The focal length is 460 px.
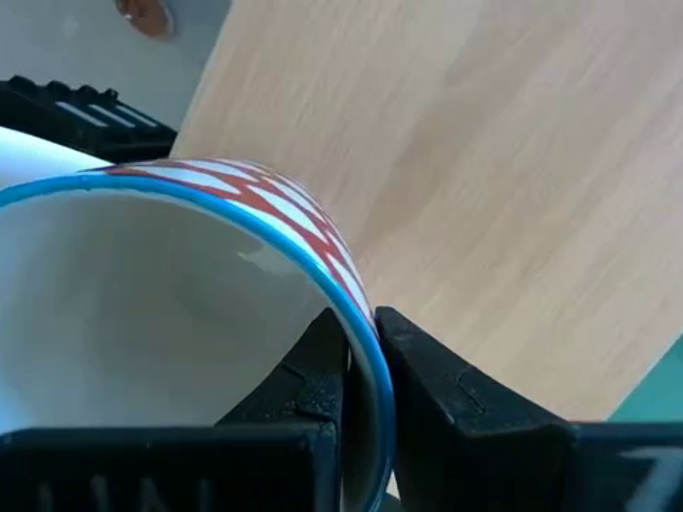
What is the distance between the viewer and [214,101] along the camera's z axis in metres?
0.162

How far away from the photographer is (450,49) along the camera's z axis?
0.152 m

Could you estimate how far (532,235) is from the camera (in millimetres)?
167

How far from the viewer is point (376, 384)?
8.0 centimetres

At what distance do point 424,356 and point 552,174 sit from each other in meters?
0.110

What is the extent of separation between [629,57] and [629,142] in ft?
0.087

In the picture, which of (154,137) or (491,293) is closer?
(491,293)

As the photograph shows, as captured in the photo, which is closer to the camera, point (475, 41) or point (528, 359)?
point (475, 41)

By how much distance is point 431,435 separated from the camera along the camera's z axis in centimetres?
6.5

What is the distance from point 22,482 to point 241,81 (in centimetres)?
14.8

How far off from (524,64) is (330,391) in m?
0.132

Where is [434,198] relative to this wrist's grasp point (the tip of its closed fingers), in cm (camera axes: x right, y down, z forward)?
(2.6, -3.9, 5.7)

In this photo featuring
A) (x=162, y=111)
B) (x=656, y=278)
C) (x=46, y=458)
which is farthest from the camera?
(x=162, y=111)

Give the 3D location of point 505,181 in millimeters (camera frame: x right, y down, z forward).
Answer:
(57, -26, 162)

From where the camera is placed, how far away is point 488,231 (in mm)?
168

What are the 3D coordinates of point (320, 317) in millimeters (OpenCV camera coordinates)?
(-4, 13, 98)

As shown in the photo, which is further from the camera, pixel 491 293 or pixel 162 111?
pixel 162 111

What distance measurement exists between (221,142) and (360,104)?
0.052 metres

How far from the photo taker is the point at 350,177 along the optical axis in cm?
16.6

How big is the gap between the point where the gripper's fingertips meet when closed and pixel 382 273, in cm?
6.9

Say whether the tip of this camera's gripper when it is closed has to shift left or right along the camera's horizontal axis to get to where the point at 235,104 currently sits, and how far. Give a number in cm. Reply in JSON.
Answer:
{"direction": "left", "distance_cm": 4.4}

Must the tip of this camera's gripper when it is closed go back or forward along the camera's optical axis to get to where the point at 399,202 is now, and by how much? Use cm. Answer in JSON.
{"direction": "forward", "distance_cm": 5.9}

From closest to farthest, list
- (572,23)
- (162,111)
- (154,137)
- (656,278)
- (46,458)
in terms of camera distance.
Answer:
(46,458) < (572,23) < (656,278) < (154,137) < (162,111)

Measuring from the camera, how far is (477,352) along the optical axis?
7.21 inches

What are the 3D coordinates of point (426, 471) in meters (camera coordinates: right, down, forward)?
(0.013, 0.032, 0.069)

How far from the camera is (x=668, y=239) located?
162 mm
